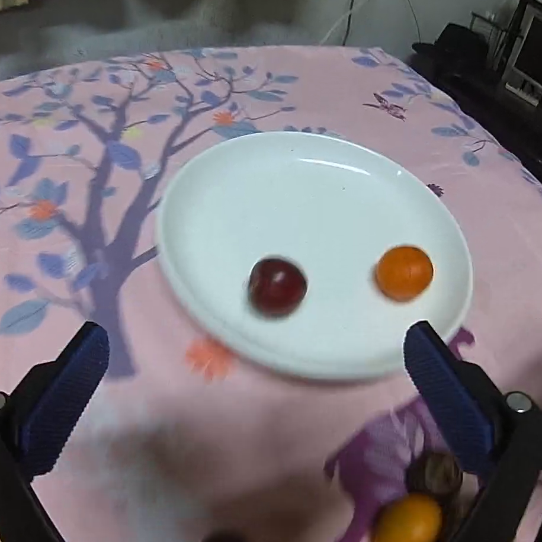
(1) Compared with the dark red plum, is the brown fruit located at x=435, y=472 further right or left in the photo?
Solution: Right
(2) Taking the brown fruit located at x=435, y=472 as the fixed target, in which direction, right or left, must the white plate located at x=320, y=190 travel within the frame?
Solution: Right
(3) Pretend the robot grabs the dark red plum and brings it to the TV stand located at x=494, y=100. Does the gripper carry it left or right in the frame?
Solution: Right
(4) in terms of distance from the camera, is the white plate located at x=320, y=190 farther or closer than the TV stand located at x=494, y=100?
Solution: Closer
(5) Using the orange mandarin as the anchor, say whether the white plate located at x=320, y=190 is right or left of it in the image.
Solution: Left
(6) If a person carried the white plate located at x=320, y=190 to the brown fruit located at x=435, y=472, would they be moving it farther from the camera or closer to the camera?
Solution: Closer
